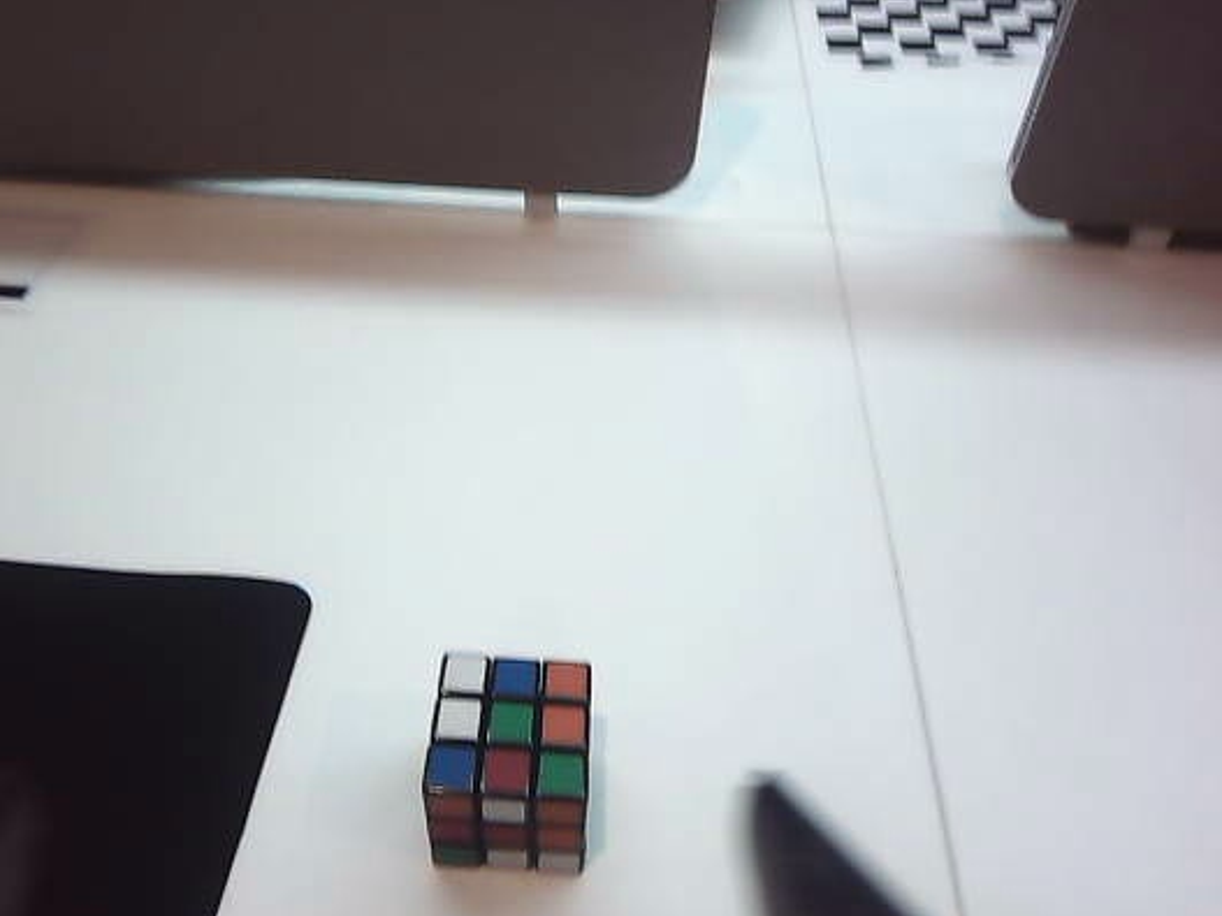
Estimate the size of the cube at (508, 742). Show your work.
Real size ≈ 7.6 cm
Endpoints: (501, 865), (513, 659)
Apparent size = √((513 − 501)² + (865 − 659)²) = 206 px
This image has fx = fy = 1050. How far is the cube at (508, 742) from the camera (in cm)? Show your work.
Distance from the camera = focal length × real size ÷ apparent size = 1050 × 7.6 ÷ 206 = 38.7 cm
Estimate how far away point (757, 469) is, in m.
0.56
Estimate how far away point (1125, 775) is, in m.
0.43
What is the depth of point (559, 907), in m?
0.39
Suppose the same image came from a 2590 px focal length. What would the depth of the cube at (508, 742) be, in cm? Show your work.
Distance from the camera = focal length × real size ÷ apparent size = 2590 × 7.6 ÷ 206 = 95.6 cm
